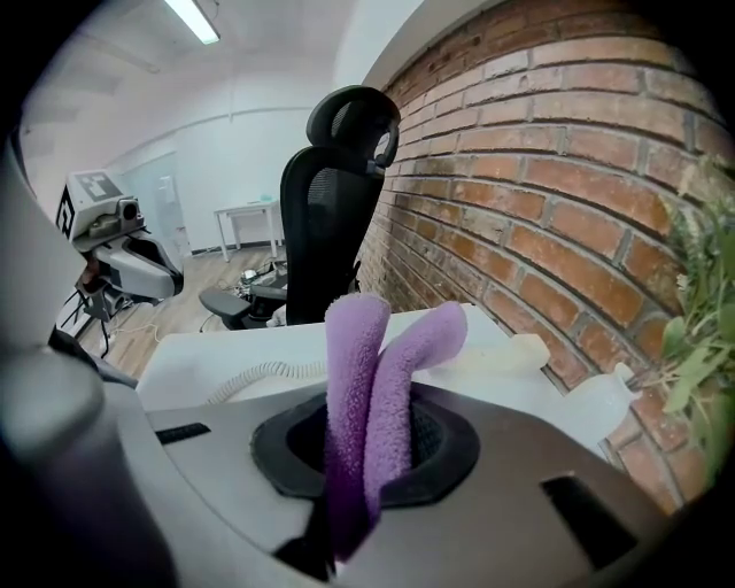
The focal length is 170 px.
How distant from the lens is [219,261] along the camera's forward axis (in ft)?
6.93

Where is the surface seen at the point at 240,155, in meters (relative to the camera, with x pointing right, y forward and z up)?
(-1.849, 1.739, 1.959)

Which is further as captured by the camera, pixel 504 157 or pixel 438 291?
pixel 438 291

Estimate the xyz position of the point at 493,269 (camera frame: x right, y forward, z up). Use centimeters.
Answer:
(23.7, 29.2, 4.5)

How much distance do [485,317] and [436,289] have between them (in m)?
0.18

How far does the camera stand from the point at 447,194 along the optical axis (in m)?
0.38

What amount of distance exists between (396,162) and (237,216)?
2742mm

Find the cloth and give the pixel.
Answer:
(369, 368)

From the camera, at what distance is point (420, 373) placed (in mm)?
199

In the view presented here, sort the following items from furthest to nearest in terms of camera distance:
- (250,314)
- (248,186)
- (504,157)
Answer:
(248,186), (250,314), (504,157)

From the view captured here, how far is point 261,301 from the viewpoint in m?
0.69

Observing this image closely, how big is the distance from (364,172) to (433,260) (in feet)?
0.96

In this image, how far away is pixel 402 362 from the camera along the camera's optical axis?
71 mm

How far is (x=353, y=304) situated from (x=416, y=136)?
649 mm

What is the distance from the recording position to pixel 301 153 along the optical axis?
216mm

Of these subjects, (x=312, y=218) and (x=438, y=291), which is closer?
(x=312, y=218)

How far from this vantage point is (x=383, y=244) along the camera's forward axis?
2.713ft

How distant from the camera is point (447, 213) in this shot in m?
0.39
